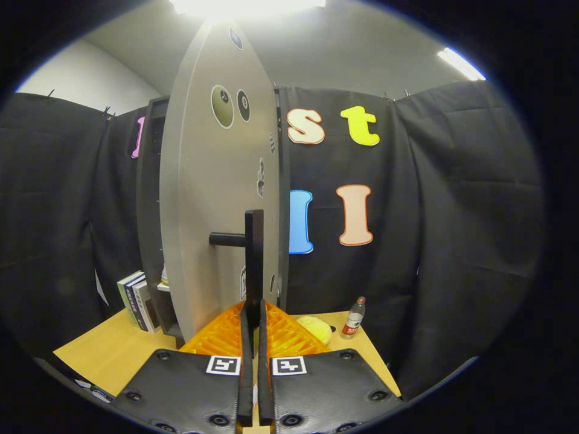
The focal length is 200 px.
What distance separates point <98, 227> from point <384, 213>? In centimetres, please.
154.5
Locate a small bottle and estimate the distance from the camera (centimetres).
<354, 317>, 61.9 centimeters
